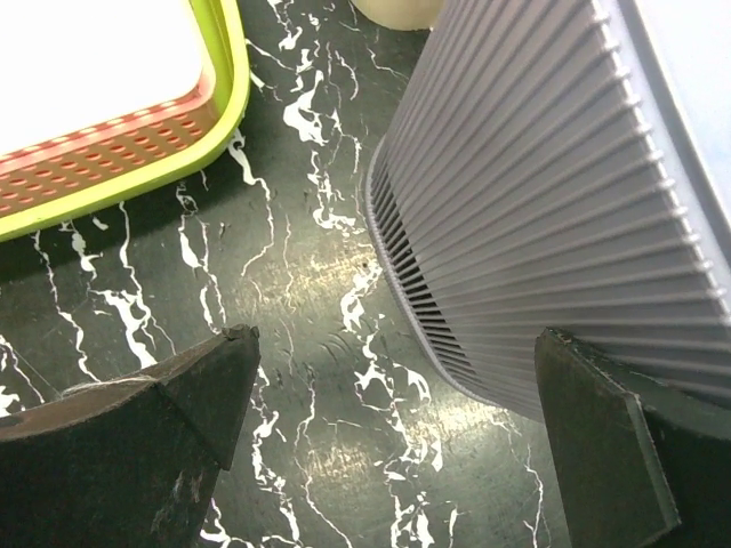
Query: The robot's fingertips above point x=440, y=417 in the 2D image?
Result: Yes.
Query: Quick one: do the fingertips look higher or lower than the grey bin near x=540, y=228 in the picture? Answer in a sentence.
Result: The fingertips are lower in the picture.
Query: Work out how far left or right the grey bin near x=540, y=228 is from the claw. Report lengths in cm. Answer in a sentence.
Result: The arm's lateral step to align the jaws with the grey bin near x=540, y=228 is 4.1 centimetres right.
